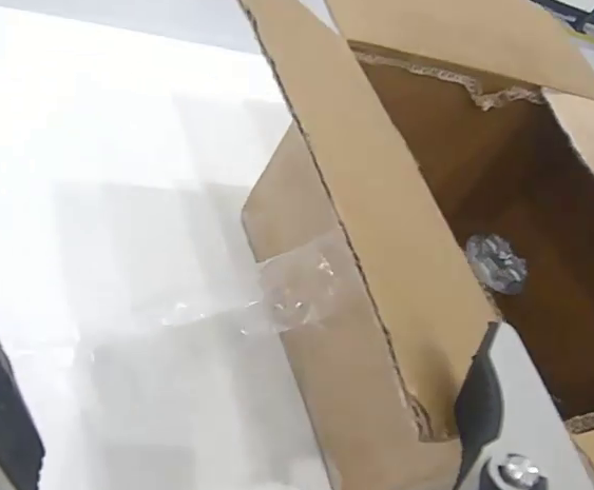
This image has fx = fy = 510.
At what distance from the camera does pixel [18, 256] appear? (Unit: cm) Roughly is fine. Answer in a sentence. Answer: The depth of pixel [18, 256] is 30 cm.
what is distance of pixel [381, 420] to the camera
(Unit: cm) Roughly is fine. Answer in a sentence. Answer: Pixel [381, 420] has a depth from the camera of 27 cm.
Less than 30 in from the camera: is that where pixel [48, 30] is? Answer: Yes
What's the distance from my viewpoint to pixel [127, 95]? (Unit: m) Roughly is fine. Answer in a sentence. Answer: The depth of pixel [127, 95] is 0.44 m.
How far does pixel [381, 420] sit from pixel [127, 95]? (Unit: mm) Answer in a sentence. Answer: The direct distance between pixel [127, 95] and pixel [381, 420] works out to 343 mm.
